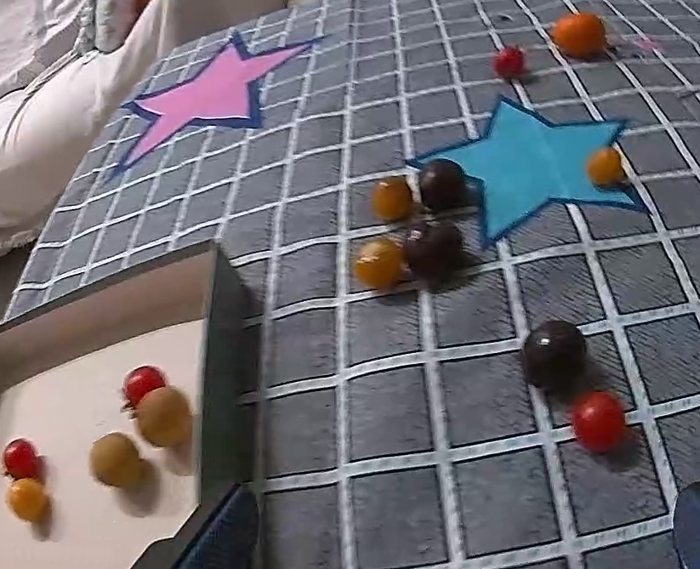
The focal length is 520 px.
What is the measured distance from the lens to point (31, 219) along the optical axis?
1.190 m

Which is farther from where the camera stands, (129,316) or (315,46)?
(315,46)

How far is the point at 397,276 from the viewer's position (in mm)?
235

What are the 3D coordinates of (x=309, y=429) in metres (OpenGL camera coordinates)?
(-0.018, -0.058, -0.208)

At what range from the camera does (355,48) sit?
43.0 centimetres

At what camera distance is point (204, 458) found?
0.180 m

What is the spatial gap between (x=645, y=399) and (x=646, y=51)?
28.9cm

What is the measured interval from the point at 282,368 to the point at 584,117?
0.741 feet

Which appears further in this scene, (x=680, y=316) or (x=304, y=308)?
(x=304, y=308)

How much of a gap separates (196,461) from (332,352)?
79 mm

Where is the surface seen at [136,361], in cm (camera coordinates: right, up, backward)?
(-11.6, -3.7, -26.3)

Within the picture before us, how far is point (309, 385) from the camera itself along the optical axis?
0.729ft

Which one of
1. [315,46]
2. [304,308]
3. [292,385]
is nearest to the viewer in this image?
[292,385]

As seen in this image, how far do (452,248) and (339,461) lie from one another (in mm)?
103

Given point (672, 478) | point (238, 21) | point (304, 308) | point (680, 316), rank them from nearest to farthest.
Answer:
point (672, 478) < point (680, 316) < point (304, 308) < point (238, 21)

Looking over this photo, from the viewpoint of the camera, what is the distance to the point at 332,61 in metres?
0.424

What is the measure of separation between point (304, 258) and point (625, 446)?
0.178 meters

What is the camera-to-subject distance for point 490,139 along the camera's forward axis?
292 millimetres

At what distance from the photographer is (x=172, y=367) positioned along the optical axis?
0.251 metres

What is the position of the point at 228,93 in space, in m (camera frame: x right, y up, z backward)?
(-0.116, 0.172, -0.448)

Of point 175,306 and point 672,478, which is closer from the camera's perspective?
point 672,478

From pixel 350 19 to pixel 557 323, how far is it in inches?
16.48

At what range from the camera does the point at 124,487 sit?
0.707 feet
